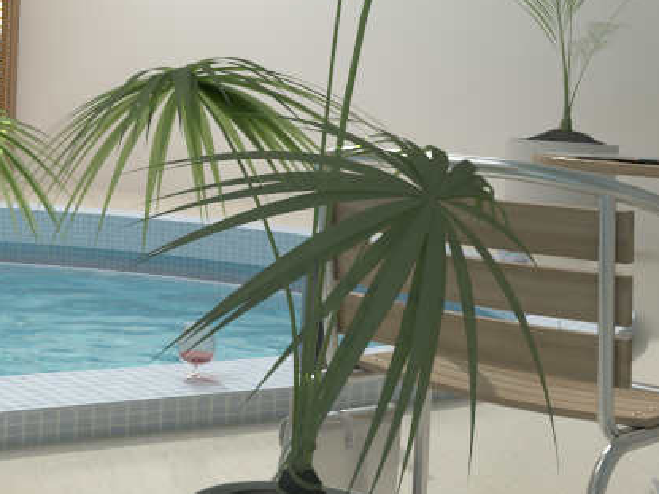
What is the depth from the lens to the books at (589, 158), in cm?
272.6
